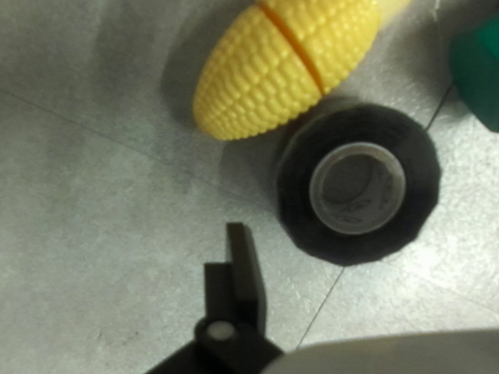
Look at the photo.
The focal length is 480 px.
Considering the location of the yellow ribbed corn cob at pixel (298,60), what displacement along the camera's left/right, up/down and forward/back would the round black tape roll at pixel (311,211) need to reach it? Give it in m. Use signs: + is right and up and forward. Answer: [-0.008, 0.044, -0.021]
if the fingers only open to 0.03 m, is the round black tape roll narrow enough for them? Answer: No.
